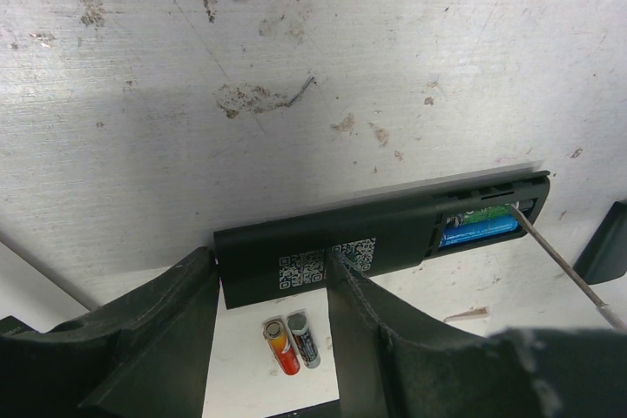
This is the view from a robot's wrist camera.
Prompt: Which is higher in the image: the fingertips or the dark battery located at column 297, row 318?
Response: the fingertips

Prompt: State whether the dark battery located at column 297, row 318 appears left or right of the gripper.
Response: right

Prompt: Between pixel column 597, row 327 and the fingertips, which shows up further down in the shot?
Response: pixel column 597, row 327

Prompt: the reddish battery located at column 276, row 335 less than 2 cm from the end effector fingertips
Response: nope

